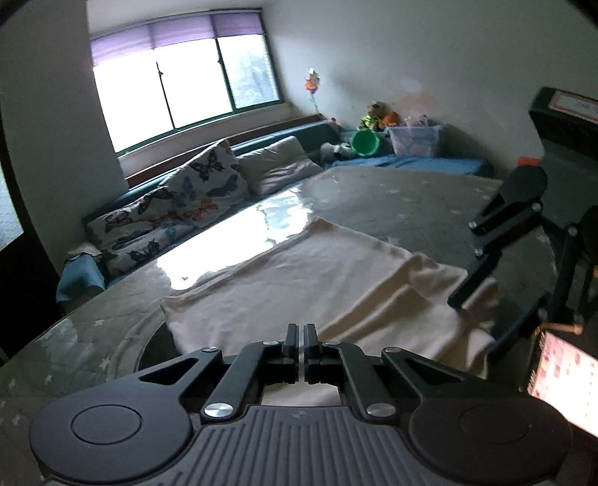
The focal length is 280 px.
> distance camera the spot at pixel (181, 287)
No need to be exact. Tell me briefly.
About 0.4 m.
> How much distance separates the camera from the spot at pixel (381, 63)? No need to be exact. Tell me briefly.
I'd say 1.8 m.
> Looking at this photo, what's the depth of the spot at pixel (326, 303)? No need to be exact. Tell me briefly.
Its depth is about 0.3 m.
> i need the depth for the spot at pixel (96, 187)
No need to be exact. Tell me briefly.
I'd say 1.5 m.
